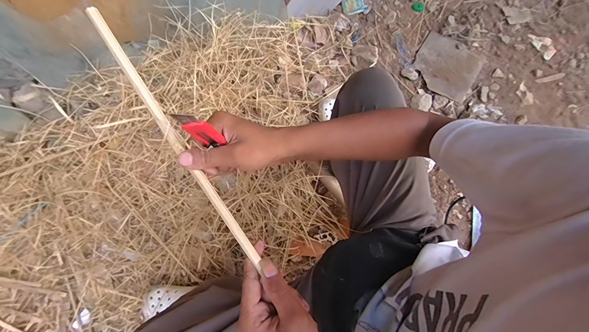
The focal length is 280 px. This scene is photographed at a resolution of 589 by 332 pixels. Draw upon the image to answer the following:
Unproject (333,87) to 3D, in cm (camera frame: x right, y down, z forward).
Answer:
(13.1, -26.1, 93.6)

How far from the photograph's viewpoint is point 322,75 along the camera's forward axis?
96.0 cm

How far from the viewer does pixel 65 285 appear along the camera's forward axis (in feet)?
2.691

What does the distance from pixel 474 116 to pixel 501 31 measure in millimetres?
357

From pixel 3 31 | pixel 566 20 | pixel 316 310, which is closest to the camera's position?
pixel 316 310

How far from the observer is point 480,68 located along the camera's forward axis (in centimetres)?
97.4

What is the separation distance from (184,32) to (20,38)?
0.452m

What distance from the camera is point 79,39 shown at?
0.842m

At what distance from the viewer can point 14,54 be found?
2.752 ft

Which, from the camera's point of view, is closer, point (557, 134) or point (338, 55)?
point (557, 134)

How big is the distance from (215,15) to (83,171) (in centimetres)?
63.3

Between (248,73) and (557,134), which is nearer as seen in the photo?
(557,134)

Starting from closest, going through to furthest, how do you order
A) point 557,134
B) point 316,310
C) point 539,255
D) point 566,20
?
1. point 539,255
2. point 557,134
3. point 316,310
4. point 566,20

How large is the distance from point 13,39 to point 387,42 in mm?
1164

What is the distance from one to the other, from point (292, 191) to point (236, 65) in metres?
0.441

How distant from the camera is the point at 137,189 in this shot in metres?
0.839

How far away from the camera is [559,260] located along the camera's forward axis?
21.8cm

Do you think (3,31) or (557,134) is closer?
(557,134)

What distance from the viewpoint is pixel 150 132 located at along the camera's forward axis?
903 mm

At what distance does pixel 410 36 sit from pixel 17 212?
1.408 meters

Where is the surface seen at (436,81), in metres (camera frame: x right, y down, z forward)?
(0.493, -0.294, 0.969)

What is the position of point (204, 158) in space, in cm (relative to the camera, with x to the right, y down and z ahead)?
(-9.3, -0.8, 29.0)

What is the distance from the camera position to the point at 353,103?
0.475 m
